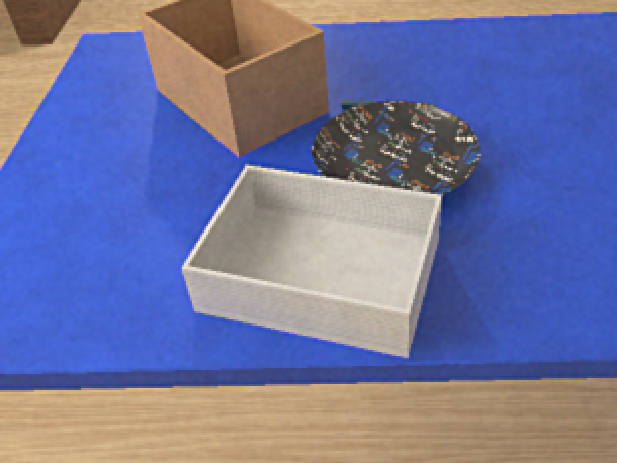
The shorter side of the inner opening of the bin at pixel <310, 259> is 14 cm.
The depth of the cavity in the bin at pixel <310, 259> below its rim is 5 cm.
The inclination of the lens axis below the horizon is 44 deg.
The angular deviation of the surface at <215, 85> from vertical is 1 deg.
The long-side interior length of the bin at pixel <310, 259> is 19 cm.
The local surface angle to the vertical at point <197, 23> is 0 deg.
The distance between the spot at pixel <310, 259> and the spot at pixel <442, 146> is 22 cm.
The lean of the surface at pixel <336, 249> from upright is 90 deg.
